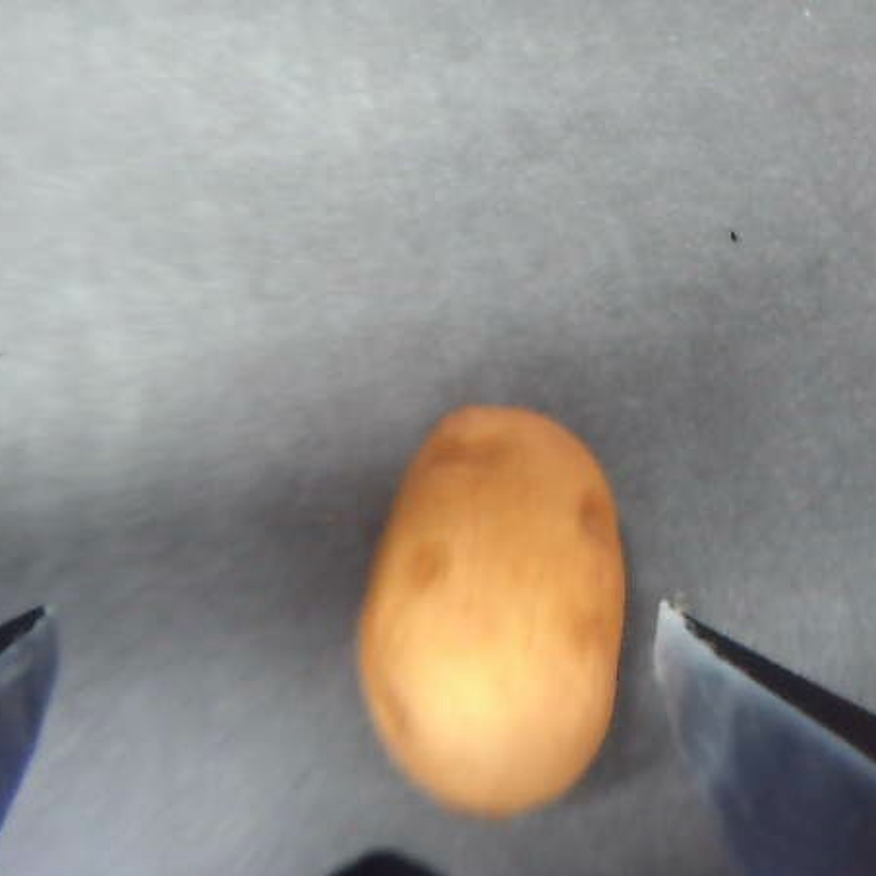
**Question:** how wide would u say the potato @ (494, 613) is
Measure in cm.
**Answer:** 5.7 cm

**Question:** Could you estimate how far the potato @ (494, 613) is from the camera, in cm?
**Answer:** Somewhere near 18.5 cm.

